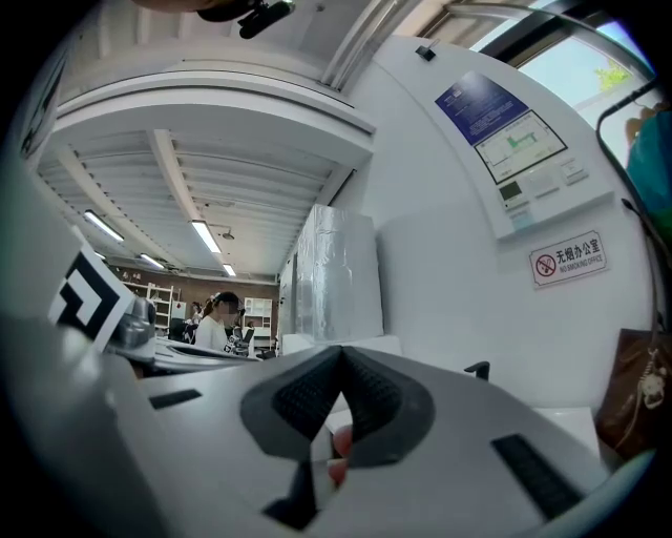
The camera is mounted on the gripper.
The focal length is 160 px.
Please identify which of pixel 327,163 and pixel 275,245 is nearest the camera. Pixel 327,163.
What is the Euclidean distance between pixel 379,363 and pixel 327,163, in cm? Approximately 192.1 cm.
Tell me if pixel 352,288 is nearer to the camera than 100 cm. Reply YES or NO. YES.
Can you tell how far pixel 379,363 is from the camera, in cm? Approximately 7.5 cm.
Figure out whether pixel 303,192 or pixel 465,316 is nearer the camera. Pixel 465,316.
